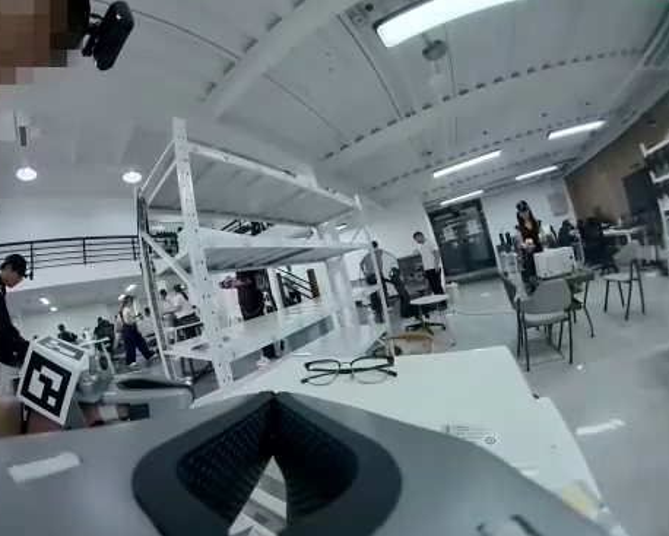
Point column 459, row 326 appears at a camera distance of 3.23 m.
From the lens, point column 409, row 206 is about 5.08 m away.
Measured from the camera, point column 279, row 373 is 0.38 m away.
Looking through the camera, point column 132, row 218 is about 4.58 m away.
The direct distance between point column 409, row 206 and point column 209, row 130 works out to 4.48 m.
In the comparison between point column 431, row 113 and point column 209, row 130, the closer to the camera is point column 209, row 130.
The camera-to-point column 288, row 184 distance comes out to 1.37 m.
